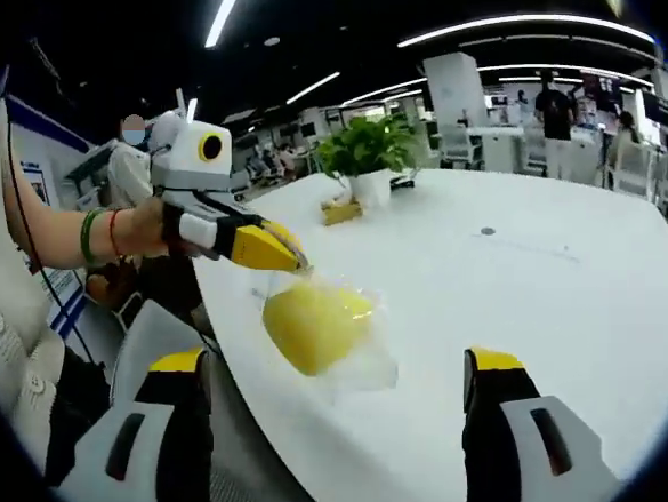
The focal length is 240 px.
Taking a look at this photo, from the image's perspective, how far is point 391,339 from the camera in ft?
1.100

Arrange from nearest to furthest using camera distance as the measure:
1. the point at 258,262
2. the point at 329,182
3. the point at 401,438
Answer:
the point at 258,262
the point at 401,438
the point at 329,182

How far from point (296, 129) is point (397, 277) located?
5.493 meters

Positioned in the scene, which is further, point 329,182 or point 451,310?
point 329,182

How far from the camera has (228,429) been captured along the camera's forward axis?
249mm

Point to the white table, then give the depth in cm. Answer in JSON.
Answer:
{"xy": [517, 299], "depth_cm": 30.4}

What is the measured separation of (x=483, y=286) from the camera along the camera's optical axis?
360 mm

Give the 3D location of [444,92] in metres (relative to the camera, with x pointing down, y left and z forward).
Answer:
(-3.376, -2.353, 3.916)

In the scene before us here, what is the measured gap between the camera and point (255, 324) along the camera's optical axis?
0.452m

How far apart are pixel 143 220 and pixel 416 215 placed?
0.682m

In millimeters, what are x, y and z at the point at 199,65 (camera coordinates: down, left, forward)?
(-2870, 2109, 2469)

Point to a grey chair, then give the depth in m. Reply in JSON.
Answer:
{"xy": [153, 332], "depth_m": 0.287}

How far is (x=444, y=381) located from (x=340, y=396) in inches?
5.24

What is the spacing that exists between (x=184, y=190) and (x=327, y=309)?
0.537 ft

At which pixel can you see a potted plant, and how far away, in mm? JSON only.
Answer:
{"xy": [364, 149], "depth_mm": 703}

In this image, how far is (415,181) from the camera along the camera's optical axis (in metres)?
1.033

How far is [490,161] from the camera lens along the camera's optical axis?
247.6 centimetres

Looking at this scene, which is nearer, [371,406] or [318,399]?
[371,406]

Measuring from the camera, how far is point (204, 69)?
8.597ft

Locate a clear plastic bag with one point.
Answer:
(313,326)

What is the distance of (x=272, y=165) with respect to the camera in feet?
17.211
